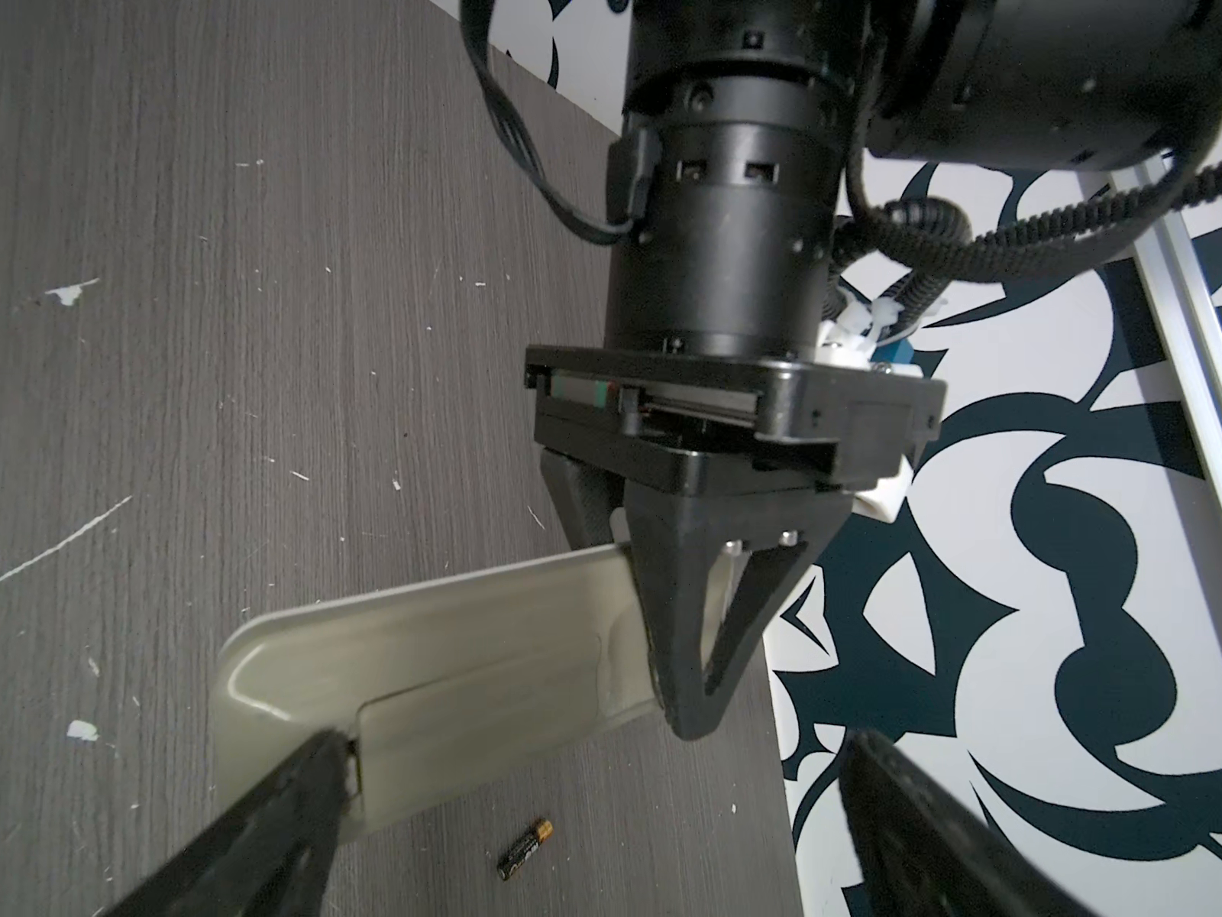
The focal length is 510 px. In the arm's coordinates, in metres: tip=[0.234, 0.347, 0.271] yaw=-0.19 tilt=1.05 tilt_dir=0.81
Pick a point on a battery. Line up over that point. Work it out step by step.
Battery: pixel (538, 832)
Where the gripper would land: (501, 742)
Gap right in the image ≈ 0.188 m
Gap up in the image ≈ -0.087 m
Image right, in the arm's axes = (cos(yaw), sin(yaw)) = (cos(-0.19), sin(-0.19)) = (0.982, -0.189)
Image up, in the arm's axes = (-sin(yaw), cos(yaw)) = (0.189, 0.982)
Move = gap right × image right + gap up × image up = 0.188 × (0.982, -0.189) + (-0.087) × (0.189, 0.982) = (0.168, -0.121) m
Target = tip + move = (0.234, 0.347) + (0.168, -0.121) = (0.402, 0.226) m
Length of the move = √(0.168² + (-0.121)²) = 0.207 m
Lined up already (within 0.02 m)? 0.207 ≥ 0.02, so no
